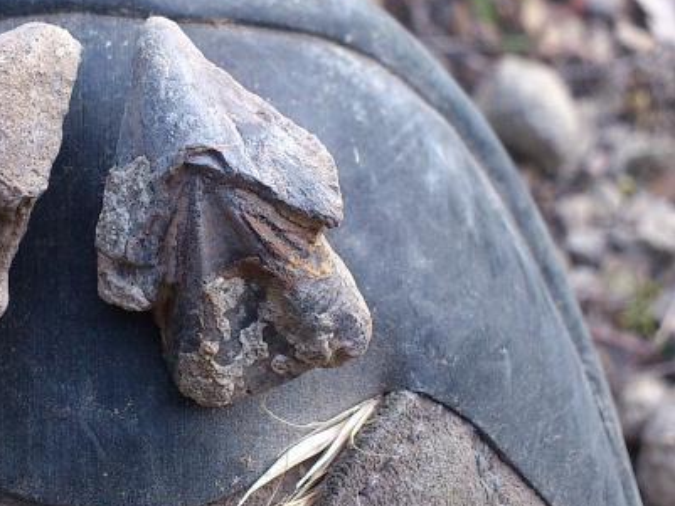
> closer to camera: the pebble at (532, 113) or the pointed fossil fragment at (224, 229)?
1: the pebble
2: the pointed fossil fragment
2: the pointed fossil fragment
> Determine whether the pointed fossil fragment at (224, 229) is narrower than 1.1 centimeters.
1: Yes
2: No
2: No
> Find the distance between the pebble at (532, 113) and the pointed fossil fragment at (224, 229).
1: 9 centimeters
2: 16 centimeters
2: 16 centimeters
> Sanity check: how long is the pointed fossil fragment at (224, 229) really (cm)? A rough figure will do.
3 centimeters.
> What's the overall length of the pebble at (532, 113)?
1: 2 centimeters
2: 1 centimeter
1: 2 centimeters
